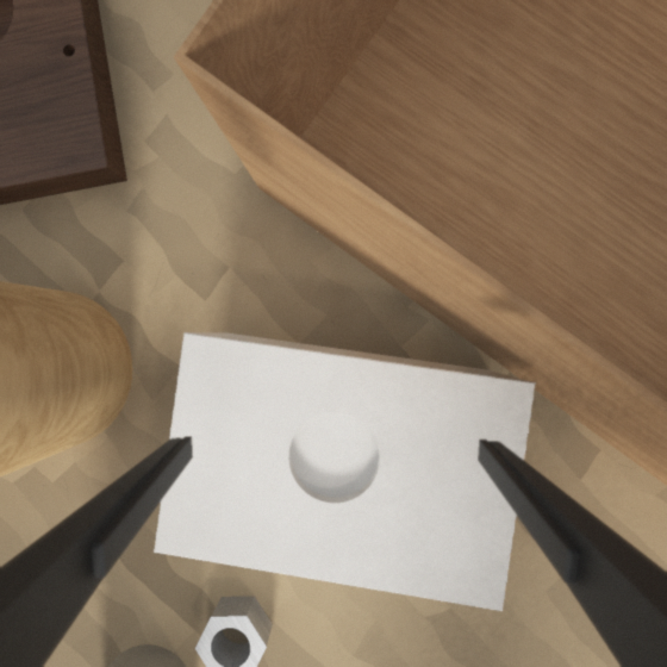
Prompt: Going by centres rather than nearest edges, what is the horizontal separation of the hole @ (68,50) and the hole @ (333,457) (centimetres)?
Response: 24.1

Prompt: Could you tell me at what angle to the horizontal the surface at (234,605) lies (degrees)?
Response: 90

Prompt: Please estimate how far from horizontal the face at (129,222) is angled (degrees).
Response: 0

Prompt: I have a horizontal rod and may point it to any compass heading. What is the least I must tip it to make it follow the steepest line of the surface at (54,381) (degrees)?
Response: 90

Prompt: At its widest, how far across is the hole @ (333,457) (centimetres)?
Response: 3.7

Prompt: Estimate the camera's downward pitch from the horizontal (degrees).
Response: 87

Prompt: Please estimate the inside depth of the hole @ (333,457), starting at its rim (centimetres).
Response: 0.6

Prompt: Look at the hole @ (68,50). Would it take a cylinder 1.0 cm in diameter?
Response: nope

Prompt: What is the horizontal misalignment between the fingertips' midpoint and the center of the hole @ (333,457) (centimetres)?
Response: 2.0

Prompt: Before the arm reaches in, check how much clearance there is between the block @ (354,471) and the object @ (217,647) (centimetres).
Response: 4.8

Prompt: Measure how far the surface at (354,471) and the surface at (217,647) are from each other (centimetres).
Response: 13.6

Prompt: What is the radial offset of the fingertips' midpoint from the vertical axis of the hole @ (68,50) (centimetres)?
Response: 22.7

